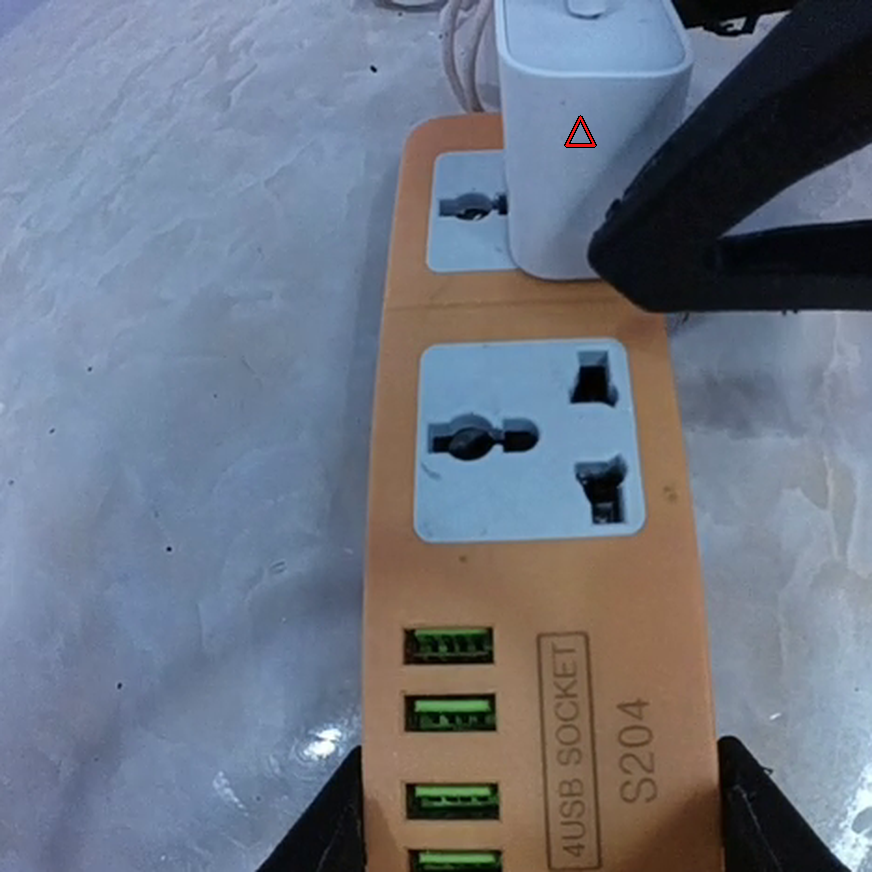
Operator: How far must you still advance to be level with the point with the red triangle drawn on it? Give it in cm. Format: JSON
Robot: {"result_cm": 3}
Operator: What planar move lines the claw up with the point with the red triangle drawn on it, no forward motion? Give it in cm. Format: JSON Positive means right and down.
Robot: {"right_cm": 1, "down_cm": -9}
